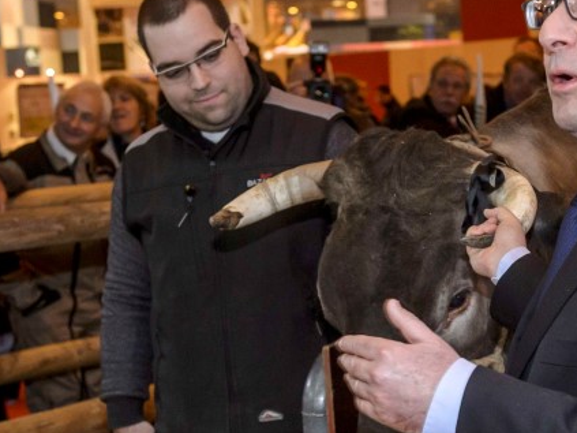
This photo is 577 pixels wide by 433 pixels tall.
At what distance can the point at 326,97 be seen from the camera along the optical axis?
16.6 feet

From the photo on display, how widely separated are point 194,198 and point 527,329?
1.68 metres

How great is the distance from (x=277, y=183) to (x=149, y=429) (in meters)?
0.94

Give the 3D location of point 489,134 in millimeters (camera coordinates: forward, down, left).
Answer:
(3829, -279, -683)

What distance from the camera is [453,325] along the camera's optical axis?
3.05 metres

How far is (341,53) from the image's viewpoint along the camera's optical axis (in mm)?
20574

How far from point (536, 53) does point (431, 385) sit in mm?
6720

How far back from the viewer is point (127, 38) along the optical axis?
16.1 meters

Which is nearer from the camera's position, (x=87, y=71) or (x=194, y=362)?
(x=194, y=362)

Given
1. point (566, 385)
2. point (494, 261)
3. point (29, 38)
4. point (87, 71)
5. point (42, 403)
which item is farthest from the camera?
point (29, 38)

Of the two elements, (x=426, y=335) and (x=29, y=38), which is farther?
(x=29, y=38)

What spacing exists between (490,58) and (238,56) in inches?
496

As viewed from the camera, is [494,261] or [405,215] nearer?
[494,261]

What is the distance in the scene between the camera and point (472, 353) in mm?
3101

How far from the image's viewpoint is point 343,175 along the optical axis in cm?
322

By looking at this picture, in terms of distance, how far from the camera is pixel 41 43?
2459cm

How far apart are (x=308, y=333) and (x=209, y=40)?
92 cm

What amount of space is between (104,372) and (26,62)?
66.0 feet

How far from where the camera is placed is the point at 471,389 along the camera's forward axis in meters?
1.64

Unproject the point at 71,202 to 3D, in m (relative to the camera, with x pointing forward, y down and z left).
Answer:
(5.78, -0.07, 1.09)

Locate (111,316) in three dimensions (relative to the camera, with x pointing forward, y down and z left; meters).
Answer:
(3.63, 0.32, 0.56)

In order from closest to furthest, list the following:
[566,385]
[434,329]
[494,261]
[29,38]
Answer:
[566,385], [494,261], [434,329], [29,38]

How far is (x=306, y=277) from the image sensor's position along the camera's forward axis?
3.40 m
